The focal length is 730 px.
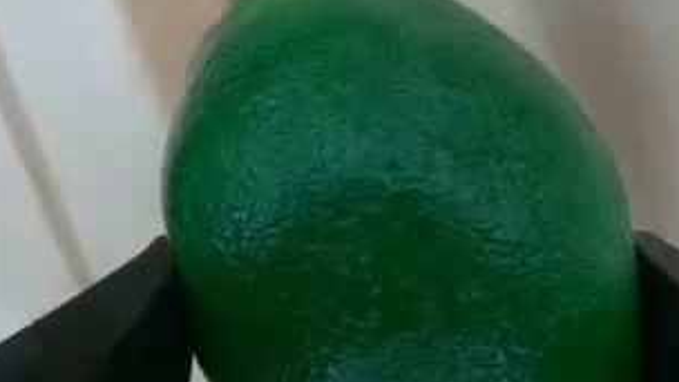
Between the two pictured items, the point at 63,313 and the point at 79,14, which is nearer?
the point at 63,313

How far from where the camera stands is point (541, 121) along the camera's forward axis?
85mm

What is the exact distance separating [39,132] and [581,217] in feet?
0.507

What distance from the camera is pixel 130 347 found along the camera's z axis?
0.078 meters

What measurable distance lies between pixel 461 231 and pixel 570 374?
21mm

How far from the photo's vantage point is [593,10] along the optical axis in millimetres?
160

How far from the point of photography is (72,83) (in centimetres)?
18.6

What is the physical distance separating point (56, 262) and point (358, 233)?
148 millimetres

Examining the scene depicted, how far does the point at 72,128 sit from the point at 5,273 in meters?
0.051

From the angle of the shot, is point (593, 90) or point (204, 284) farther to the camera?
point (593, 90)

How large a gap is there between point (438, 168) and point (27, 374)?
0.046m

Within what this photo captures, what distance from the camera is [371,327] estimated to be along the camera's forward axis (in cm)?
8.5

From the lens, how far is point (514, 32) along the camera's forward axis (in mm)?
165

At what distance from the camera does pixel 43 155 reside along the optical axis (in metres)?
0.194

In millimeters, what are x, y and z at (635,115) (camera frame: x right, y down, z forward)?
(67, -17, 166)

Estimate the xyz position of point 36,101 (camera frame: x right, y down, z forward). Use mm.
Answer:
(-81, -24, 190)

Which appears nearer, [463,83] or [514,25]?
[463,83]

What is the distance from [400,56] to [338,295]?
0.028 m

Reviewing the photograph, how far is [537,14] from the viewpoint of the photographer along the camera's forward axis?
6.40 inches

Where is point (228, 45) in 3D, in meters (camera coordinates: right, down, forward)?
(-0.014, -0.019, 0.094)

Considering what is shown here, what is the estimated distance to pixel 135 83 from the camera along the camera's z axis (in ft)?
0.602
